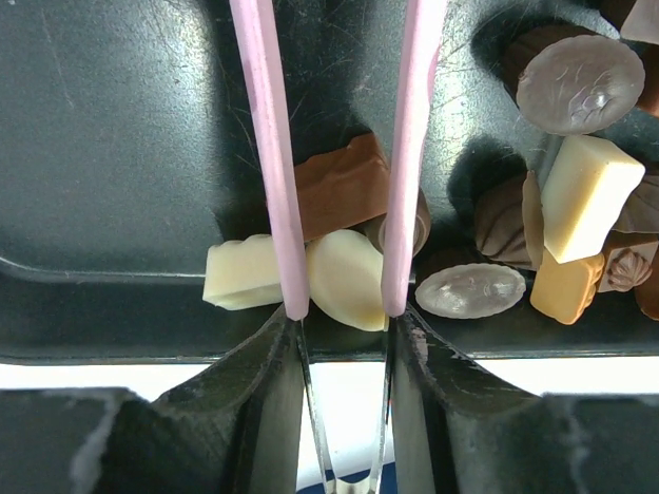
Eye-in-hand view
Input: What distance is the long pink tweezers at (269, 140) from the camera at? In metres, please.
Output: I'd say 0.094 m.
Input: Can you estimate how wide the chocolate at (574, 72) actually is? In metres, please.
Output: It measures about 0.034 m.
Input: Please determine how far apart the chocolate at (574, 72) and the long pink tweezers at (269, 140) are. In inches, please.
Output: approx 2.9 in
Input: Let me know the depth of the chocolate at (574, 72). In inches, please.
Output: 4.2 in from the camera.
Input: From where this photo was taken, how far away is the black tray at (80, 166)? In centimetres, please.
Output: 12.3 cm from the camera.
